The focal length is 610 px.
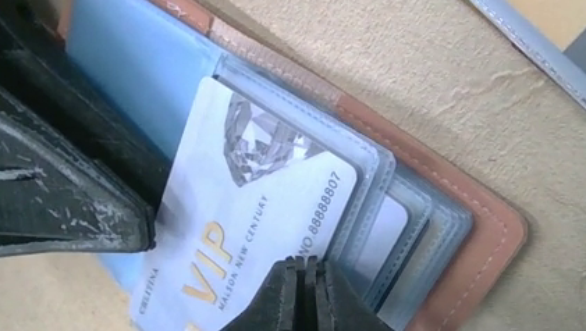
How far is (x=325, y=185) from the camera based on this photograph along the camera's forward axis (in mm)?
148

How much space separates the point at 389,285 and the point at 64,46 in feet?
0.463

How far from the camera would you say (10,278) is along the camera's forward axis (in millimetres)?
268

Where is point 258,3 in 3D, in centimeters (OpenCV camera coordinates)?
(-1.0, -4.6, 17.0)

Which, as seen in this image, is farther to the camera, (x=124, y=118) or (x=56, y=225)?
(x=124, y=118)

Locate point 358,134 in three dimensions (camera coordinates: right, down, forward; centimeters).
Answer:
(1.6, -0.8, 14.8)

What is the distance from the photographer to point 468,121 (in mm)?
145

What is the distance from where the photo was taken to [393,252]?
0.483ft

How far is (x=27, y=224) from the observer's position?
0.571 ft

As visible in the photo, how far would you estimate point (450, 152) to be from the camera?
150 millimetres

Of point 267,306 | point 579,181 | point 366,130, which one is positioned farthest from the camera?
point 366,130

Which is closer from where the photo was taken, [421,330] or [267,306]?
[267,306]

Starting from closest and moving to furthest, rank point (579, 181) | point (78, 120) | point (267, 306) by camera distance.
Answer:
point (267, 306), point (579, 181), point (78, 120)

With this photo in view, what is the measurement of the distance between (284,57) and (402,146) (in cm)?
4.2

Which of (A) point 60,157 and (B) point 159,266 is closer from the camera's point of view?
(A) point 60,157

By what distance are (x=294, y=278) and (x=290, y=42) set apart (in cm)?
7.2

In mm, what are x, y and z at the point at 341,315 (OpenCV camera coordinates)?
(8, 25, 101)

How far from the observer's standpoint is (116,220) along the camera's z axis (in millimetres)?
166

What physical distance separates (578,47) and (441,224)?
0.174 feet

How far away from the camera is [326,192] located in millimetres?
148

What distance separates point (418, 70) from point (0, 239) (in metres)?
0.125

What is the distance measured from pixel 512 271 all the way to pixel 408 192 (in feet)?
0.109

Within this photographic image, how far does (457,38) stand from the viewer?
143 millimetres
